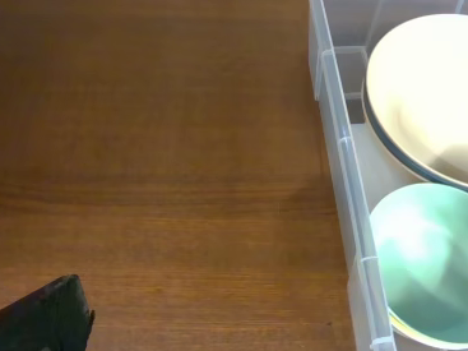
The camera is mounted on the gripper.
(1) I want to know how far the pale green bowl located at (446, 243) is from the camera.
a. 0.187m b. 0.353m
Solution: b. 0.353m
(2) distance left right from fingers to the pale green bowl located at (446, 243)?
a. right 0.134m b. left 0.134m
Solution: a. right 0.134m
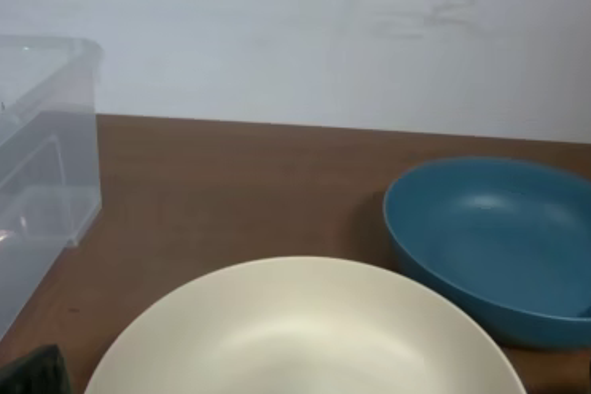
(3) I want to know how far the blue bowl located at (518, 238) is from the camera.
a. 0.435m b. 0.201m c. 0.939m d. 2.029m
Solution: a. 0.435m
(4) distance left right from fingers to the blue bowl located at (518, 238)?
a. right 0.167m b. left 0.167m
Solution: a. right 0.167m
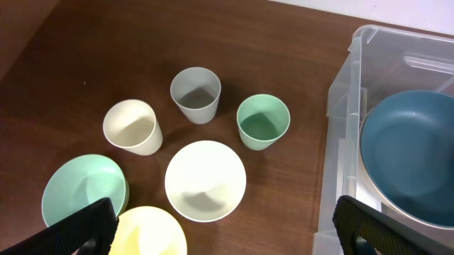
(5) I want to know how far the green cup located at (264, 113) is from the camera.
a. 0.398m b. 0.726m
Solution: a. 0.398m
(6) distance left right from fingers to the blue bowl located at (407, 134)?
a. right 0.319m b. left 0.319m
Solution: a. right 0.319m
